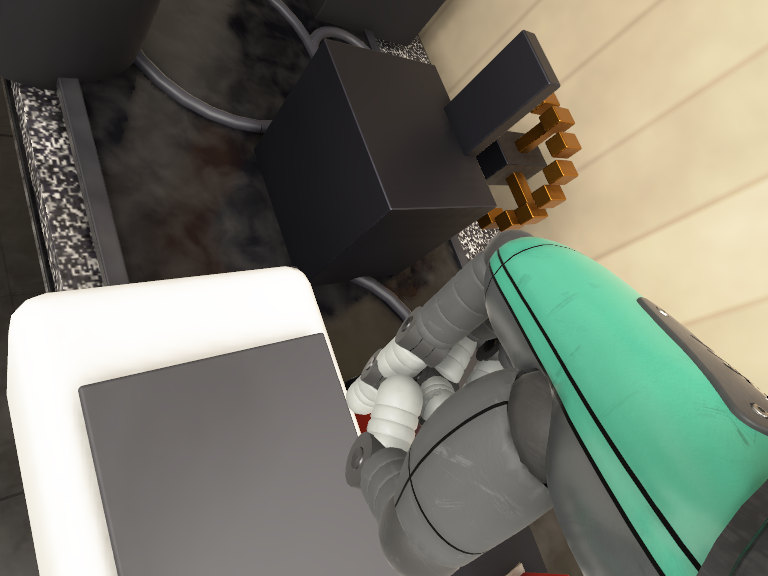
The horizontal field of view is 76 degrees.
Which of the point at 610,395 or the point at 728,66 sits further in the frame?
the point at 728,66

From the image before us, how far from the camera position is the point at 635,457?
7.3cm

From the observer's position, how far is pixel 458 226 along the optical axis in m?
0.529

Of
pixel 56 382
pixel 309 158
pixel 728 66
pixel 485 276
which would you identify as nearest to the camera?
pixel 485 276

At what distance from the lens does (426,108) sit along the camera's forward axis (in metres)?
0.505

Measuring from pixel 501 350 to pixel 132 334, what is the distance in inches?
7.89

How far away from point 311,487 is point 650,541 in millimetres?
238

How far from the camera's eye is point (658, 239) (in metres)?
0.664

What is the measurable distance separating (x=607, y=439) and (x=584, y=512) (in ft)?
0.039

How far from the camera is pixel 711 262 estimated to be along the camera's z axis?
0.621m

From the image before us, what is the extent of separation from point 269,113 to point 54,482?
495 mm

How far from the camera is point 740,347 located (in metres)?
0.609

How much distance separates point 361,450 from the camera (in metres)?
0.151

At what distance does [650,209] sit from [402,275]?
34.9cm

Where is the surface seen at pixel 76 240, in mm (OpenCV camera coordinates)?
(-277, -43, 443)

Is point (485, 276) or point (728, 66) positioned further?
point (728, 66)

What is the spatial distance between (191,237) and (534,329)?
0.451 metres

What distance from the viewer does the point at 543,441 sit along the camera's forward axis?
0.296 feet

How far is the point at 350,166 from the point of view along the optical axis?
1.468ft

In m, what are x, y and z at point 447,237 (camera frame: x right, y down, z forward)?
(0.072, -0.057, 0.555)

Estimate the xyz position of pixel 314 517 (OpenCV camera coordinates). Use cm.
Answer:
(-3.8, 12.7, 27.2)

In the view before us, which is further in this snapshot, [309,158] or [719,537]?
[309,158]

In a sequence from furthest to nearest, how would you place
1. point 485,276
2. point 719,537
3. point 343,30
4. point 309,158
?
1. point 343,30
2. point 309,158
3. point 485,276
4. point 719,537
